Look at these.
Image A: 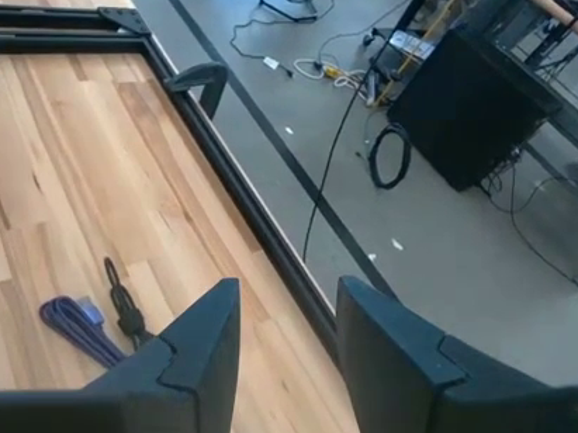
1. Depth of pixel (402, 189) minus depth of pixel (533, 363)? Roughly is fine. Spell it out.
Thirty-four centimetres.
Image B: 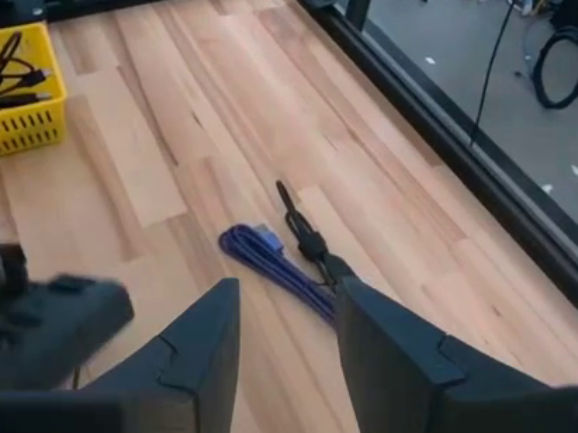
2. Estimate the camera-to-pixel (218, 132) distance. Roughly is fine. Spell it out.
Forty-four centimetres.
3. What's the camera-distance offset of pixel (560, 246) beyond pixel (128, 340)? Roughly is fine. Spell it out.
Nine centimetres.
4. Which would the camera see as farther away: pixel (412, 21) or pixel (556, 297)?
Pixel (412, 21).
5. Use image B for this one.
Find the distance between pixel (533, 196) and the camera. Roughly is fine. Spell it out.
One hundred sixty-two centimetres.
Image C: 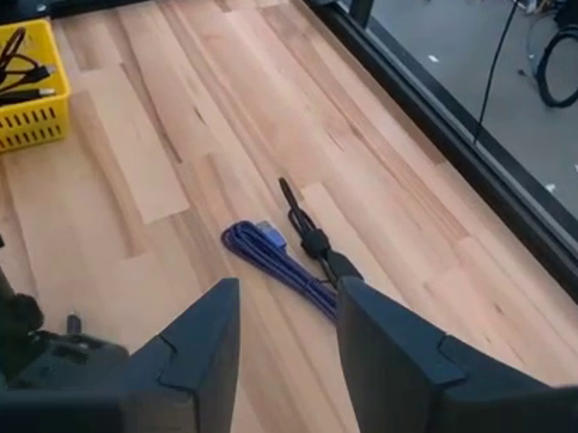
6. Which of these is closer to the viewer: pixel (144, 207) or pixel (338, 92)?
Pixel (144, 207).
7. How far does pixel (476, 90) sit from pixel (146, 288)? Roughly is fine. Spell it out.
One hundred eighty-six centimetres.
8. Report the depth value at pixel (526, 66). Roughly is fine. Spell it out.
Two hundred three centimetres.
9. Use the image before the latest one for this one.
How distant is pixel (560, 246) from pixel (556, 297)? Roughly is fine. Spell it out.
Four centimetres.
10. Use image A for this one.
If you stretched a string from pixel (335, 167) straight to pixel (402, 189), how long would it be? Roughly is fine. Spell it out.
Thirty-seven centimetres.
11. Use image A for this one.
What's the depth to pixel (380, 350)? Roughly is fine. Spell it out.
Eight centimetres.
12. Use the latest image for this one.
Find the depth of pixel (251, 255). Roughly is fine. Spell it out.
Thirty-six centimetres.
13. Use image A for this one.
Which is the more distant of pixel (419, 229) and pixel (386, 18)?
Pixel (386, 18).
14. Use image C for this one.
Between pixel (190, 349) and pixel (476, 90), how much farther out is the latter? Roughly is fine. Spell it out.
One hundred eighty-three centimetres.
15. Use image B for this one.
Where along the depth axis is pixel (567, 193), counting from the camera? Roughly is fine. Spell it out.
One hundred sixty-five centimetres.
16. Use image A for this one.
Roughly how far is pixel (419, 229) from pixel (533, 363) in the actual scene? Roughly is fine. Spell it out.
Sixty-nine centimetres.
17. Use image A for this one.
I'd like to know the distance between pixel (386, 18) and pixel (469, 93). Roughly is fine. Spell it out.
One hundred fifty-eight centimetres.
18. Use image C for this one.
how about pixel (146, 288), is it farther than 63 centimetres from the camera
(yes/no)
No.
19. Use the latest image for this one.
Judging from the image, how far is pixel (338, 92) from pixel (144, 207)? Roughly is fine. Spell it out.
Twenty-five centimetres.
